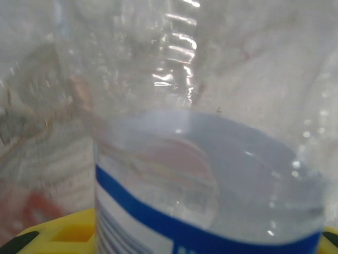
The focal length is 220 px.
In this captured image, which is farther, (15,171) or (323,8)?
(323,8)

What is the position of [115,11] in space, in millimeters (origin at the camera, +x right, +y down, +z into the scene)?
(-44, -94, 179)

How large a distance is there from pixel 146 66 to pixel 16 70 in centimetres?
10.0

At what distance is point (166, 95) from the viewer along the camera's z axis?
0.561 feet

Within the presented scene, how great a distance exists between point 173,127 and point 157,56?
59mm

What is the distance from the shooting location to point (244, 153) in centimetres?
16.5

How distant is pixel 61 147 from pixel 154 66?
9.3cm

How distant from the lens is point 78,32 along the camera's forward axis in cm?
17.7

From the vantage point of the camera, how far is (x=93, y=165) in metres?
0.163

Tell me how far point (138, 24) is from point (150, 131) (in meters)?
0.088

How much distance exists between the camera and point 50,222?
69mm

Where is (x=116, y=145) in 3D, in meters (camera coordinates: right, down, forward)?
(-0.038, 0.013, 0.161)

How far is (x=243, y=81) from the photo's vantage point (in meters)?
0.174

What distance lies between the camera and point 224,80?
0.569 ft

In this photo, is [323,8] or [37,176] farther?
[323,8]

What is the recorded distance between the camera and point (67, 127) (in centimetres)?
16.7

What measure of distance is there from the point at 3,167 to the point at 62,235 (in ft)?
0.441

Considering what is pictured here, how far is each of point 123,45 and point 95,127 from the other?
0.226 feet

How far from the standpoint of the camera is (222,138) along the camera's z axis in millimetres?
167

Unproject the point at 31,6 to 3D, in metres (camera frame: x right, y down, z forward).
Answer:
(-0.111, -0.098, 0.179)
